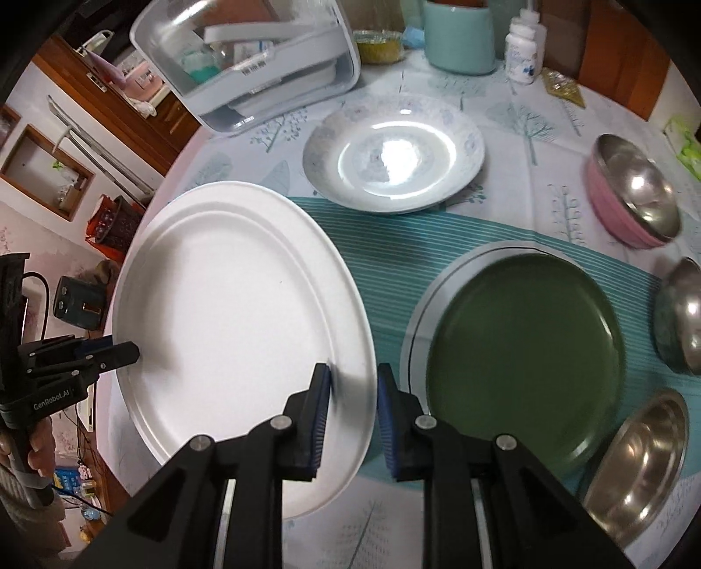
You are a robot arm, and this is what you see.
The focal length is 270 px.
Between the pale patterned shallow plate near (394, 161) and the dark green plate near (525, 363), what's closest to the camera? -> Should be the dark green plate.
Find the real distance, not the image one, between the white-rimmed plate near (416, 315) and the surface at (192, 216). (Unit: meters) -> Best guess: 0.175 meters.
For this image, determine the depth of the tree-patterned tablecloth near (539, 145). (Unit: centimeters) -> Maybe 21.2 centimeters.
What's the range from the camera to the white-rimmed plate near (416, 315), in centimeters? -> Depth: 20.3 centimeters.
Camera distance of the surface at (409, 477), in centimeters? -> The depth is 6.5 centimeters.
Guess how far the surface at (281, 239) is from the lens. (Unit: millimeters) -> I'd estimate 121 millimeters.
